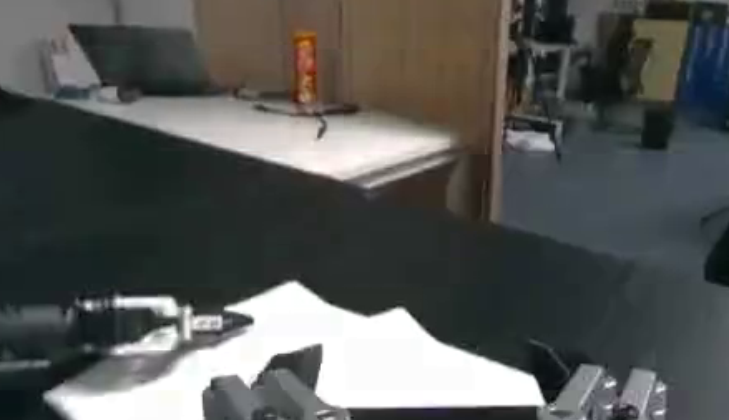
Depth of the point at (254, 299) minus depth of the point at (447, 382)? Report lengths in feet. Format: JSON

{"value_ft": 0.3}

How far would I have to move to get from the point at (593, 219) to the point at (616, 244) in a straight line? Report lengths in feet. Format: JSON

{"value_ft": 1.2}

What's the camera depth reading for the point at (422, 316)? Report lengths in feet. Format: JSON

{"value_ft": 1.7}

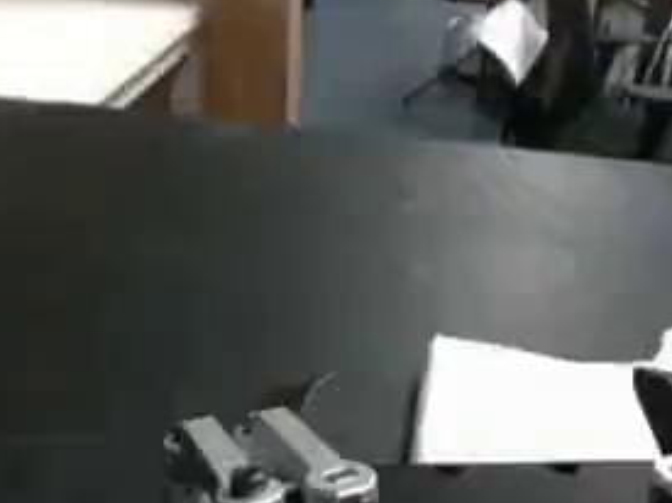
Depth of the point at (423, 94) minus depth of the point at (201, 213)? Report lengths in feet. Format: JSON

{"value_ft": 10.5}

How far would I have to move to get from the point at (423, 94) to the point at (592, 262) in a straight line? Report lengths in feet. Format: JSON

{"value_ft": 10.9}

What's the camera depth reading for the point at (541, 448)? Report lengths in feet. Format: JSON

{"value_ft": 1.0}

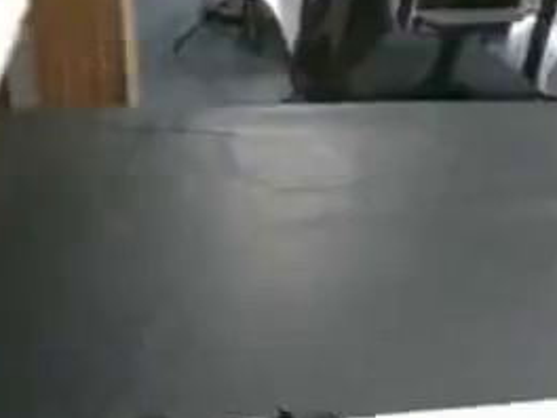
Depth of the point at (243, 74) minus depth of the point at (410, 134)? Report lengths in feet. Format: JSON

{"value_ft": 8.7}

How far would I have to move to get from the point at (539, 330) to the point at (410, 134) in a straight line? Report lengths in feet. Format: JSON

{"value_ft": 0.7}

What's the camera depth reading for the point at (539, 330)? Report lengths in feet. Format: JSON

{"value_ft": 1.1}

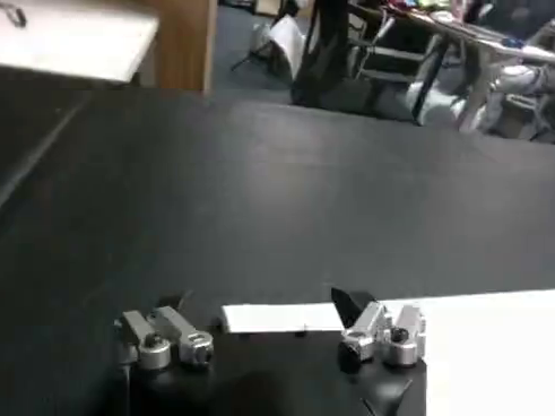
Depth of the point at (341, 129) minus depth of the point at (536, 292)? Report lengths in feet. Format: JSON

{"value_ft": 0.7}

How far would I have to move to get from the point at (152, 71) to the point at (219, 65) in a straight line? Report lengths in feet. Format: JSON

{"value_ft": 8.2}

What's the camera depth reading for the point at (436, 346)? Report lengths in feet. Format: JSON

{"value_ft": 0.9}

